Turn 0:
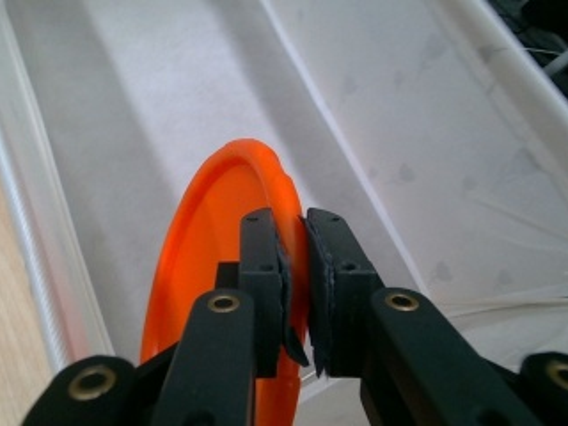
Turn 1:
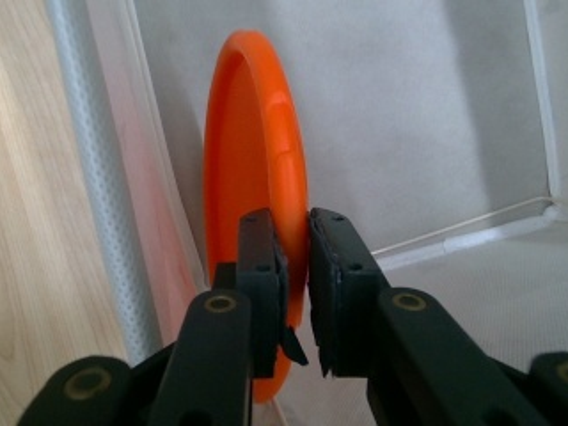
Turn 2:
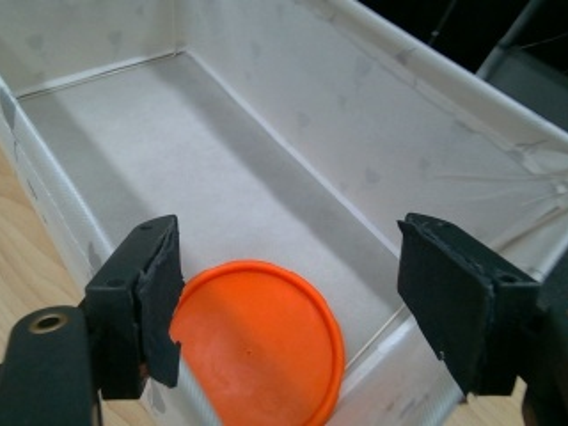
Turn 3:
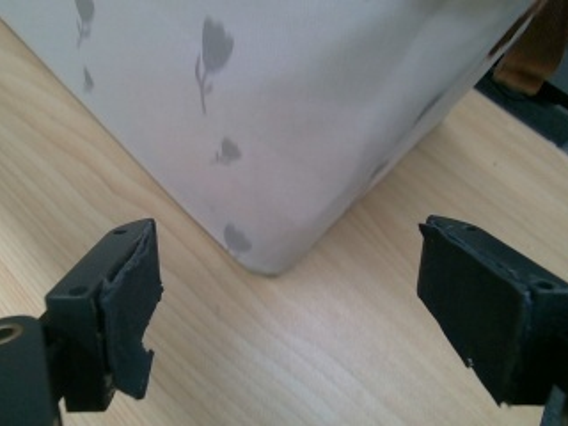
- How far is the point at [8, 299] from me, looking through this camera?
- Estimated at 17.8 centimeters.
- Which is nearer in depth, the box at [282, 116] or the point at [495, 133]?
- Going with the box at [282, 116].
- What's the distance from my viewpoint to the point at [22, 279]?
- About 18.5 centimeters.
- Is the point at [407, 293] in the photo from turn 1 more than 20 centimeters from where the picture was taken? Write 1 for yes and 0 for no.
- 0
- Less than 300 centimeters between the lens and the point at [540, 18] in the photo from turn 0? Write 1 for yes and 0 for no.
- 1
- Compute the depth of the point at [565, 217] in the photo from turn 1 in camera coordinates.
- It's roughly 28.7 centimeters from the lens.
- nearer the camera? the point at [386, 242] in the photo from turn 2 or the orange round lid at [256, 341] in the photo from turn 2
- The orange round lid at [256, 341] in the photo from turn 2, it seems.
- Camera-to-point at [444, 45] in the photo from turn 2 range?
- It's 182.3 centimeters away.
